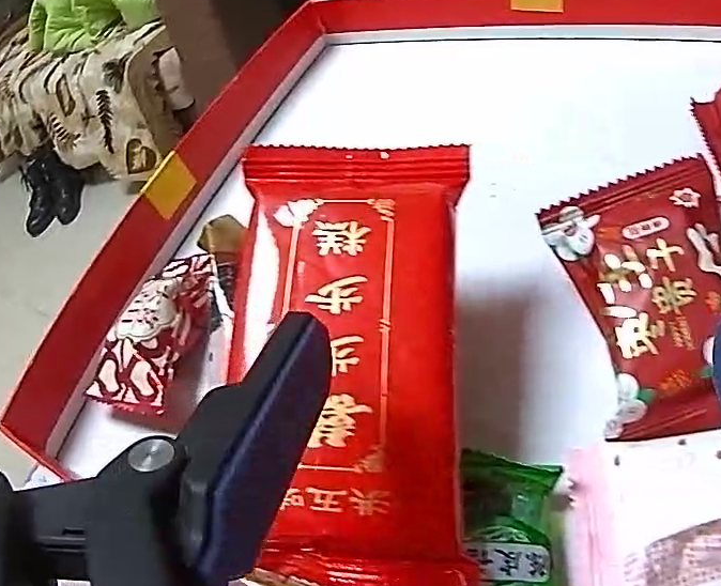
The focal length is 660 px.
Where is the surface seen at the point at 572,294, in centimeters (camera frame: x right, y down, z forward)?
(6.5, 0.1, 19.7)

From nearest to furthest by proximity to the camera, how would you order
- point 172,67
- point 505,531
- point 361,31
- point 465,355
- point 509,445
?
point 505,531, point 509,445, point 465,355, point 361,31, point 172,67

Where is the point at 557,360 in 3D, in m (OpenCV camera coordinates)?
(0.056, 0.021, 0.184)

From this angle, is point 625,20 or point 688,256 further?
point 625,20

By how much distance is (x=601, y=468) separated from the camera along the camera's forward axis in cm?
14.8

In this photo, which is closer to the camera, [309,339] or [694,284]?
[309,339]

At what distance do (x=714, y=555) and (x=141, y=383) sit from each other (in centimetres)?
17.2

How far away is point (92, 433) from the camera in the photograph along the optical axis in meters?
0.227

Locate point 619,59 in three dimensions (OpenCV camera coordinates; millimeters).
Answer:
(112, -101, 259)

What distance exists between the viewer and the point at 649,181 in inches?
6.78

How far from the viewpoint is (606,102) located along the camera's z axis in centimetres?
24.4

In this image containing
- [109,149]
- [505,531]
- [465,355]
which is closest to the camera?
[505,531]

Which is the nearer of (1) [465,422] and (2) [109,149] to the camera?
(1) [465,422]

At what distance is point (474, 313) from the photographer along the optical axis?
0.205 m

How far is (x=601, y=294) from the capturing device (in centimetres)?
16.4

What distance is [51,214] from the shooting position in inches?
78.66

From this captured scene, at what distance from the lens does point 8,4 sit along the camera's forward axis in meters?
2.667

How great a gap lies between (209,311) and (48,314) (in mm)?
1686

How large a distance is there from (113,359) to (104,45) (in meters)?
1.681

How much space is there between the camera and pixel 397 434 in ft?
0.469

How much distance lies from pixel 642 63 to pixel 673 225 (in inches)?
5.01

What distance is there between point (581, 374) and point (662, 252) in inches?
1.66
